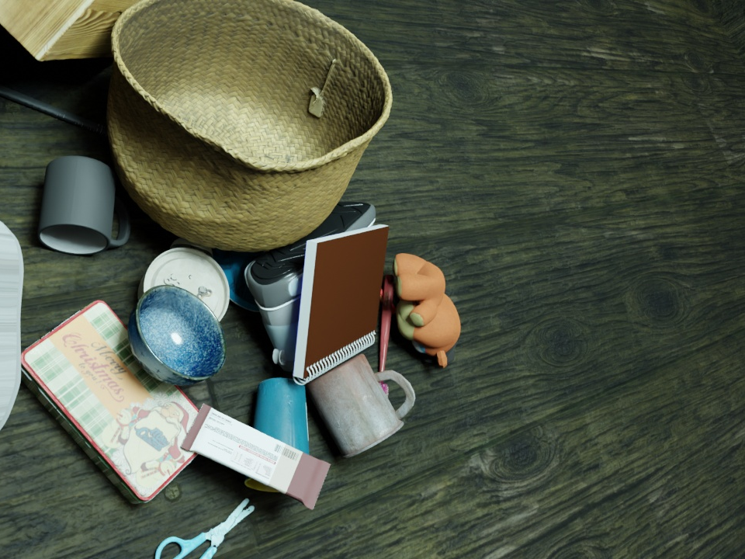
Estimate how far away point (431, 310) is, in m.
0.966
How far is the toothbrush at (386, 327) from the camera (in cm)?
101.2
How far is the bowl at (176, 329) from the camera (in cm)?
77.0
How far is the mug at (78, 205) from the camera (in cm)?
82.6
